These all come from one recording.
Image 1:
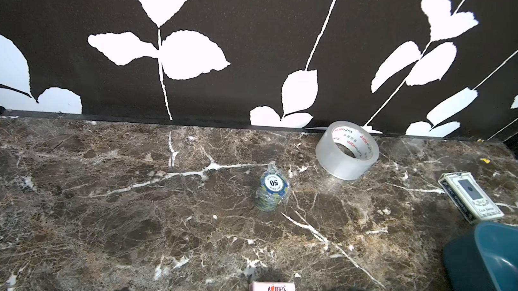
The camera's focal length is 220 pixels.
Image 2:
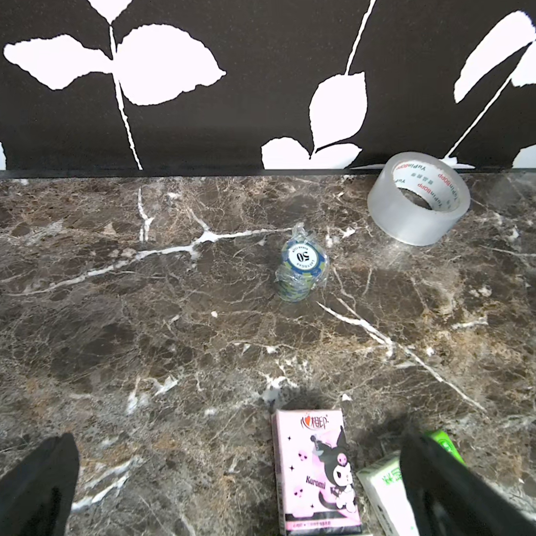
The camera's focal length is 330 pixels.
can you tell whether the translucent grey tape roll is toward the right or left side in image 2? right
